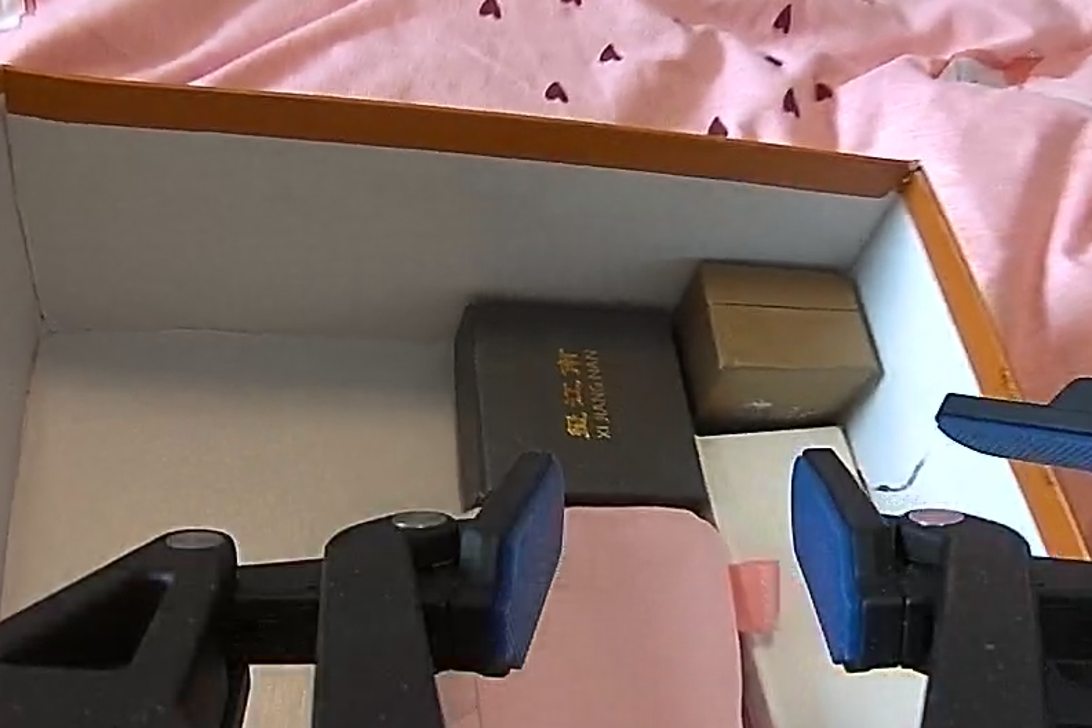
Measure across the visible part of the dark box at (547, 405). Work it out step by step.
Real size ≈ 7.8 cm
Edges: (456, 400), (690, 413)
Size in the image = sqrt((690 - 456)^2 + (413 - 400)^2) = 234 px
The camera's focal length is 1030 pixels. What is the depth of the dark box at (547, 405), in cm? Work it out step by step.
Depth = focal length * real size / size in the image = 1030 * 7.8 / 234 = 34.3 cm
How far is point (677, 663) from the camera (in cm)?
27.4
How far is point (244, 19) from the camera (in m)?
0.418
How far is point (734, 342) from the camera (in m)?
0.342
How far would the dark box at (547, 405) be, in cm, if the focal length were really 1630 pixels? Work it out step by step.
Depth = focal length * real size / size in the image = 1630 * 7.8 / 234 = 54.3 cm
